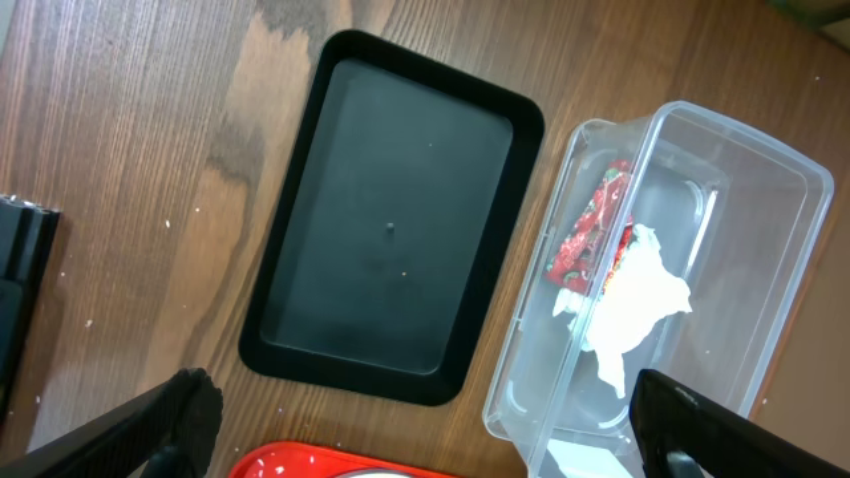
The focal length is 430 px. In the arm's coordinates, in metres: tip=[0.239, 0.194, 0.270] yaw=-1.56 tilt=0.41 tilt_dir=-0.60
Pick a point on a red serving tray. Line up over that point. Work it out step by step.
Red serving tray: at (284, 458)
Where the gripper would land: (345, 239)
Gap right in the image ≈ -0.055 m
Gap up in the image ≈ -0.189 m
Image right, in the arm's axes = (cos(yaw), sin(yaw)) = (cos(-1.56), sin(-1.56)) = (0.011, -1.000)
Image up, in the arm's axes = (-sin(yaw), cos(yaw)) = (1.000, 0.011)
Move = gap right × image right + gap up × image up = -0.055 × (0.011, -1.000) + (-0.189) × (1.000, 0.011) = (-0.190, 0.053) m
Goal = tip + move = (0.239, 0.194) + (-0.190, 0.053) = (0.049, 0.247) m
Length of the move = √((-0.190)² + 0.053²) = 0.197 m
Lined up before moving (within 0.02 m)? 0.197 ≥ 0.02, so no
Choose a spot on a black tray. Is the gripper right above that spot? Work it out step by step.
Black tray: at (417, 144)
Where the gripper would land: (345, 239)
Gap right in the image ≈ 0.062 m
Gap up in the image ≈ 0.081 m
Image right, in the arm's axes = (cos(yaw), sin(yaw)) = (cos(-1.56), sin(-1.56)) = (0.011, -1.000)
Image up, in the arm's axes = (-sin(yaw), cos(yaw)) = (1.000, 0.011)
Move = gap right × image right + gap up × image up = 0.062 × (0.011, -1.000) + 0.081 × (1.000, 0.011) = (0.082, -0.061) m
Goal = tip + move = (0.239, 0.194) + (0.082, -0.061) = (0.321, 0.133) m
Length of the move = √(0.082² + (-0.061)²) = 0.102 m
Lined up (within 0.02 m)? 0.102 ≥ 0.02, so no
